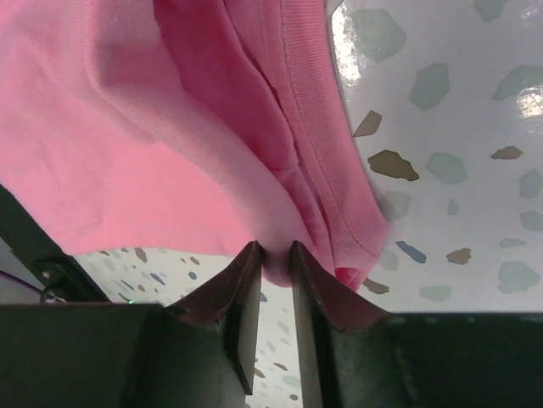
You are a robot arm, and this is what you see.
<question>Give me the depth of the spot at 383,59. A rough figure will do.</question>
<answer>Roughly 11 centimetres from the viewpoint.</answer>
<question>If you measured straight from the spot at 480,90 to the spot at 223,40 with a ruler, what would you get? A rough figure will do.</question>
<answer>Looks like 9 centimetres.</answer>
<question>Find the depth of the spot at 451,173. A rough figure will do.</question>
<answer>Looks like 13 centimetres.</answer>
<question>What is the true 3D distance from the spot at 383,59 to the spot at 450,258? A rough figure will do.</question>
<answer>Roughly 9 centimetres in a straight line.</answer>
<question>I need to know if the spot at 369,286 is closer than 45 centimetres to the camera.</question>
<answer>Yes</answer>
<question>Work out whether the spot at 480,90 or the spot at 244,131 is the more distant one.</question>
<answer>The spot at 244,131 is more distant.</answer>
